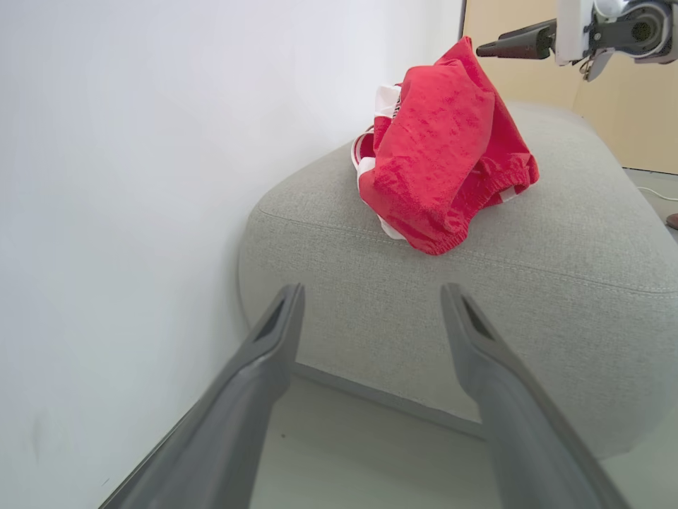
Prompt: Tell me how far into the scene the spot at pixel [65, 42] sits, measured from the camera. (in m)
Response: 0.290 meters

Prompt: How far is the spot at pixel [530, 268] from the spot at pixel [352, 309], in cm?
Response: 19.6 centimeters

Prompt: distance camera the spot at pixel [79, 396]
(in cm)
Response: 37.5 centimeters

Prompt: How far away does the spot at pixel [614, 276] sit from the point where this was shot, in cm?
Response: 29.2 centimeters

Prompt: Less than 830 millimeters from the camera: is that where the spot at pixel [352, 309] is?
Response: yes

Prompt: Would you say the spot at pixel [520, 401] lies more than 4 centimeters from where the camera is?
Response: yes

